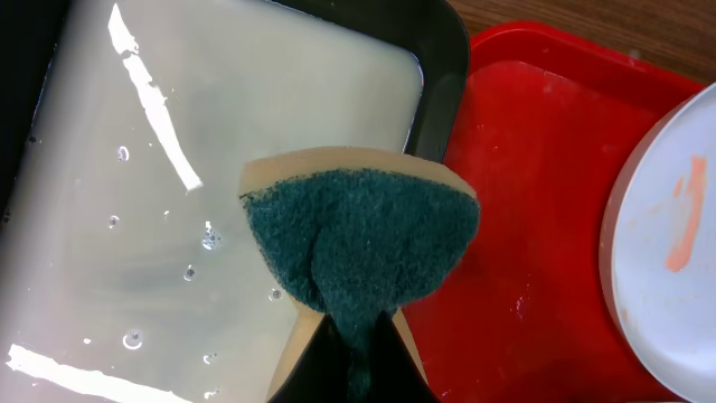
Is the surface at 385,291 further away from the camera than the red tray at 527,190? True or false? false
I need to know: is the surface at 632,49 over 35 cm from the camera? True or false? false
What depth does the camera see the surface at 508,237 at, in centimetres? 19.8 cm
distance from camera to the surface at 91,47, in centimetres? 17.0 cm
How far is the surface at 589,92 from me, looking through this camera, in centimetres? 20.1 cm
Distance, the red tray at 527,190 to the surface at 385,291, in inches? 5.8 in
